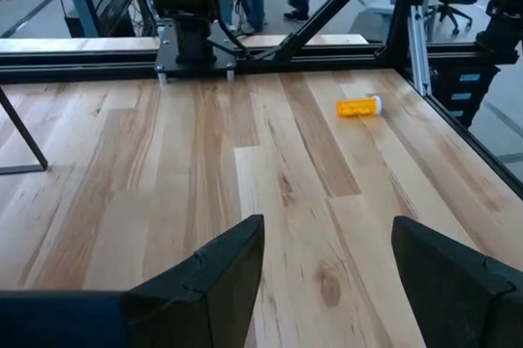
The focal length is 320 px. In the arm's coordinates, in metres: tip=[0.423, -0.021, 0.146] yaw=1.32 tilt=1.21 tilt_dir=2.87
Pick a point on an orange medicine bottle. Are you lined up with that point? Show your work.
Orange medicine bottle: at (365, 106)
Where the gripper would land if lowered vertically: below the picture
Gap right in the picture ≈ 0.081 m
Gap up in the picture ≈ 0.343 m
Picture right, in the arm's axes = (cos(yaw), sin(yaw)) = (cos(1.32), sin(1.32)) = (0.248, 0.969)
Picture up, in the arm's axes = (-sin(yaw), cos(yaw)) = (-0.969, 0.248)
Move = gap right · picture right + gap up · picture up = 0.081 · (0.248, 0.969) + 0.343 · (-0.969, 0.248) = (-0.312, 0.164) m
Goal = tip + move = (0.423, -0.021) + (-0.312, 0.164) = (0.111, 0.143) m
Distance to move = √((-0.312)² + 0.164²) = 0.352 m
Lined up (within 0.02 m)? 0.352 ≥ 0.02, so no
